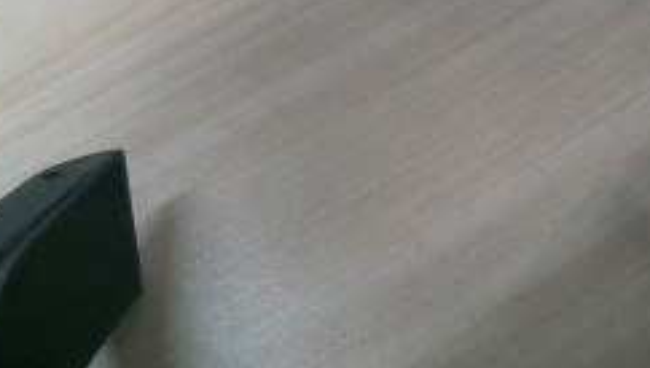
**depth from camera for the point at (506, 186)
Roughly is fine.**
0.13 meters

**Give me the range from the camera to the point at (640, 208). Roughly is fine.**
0.13 meters

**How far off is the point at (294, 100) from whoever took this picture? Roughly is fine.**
0.15 meters

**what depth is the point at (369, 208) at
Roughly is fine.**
0.13 meters

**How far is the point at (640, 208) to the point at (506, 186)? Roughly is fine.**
0.03 meters

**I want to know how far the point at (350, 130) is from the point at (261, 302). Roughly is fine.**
0.05 meters

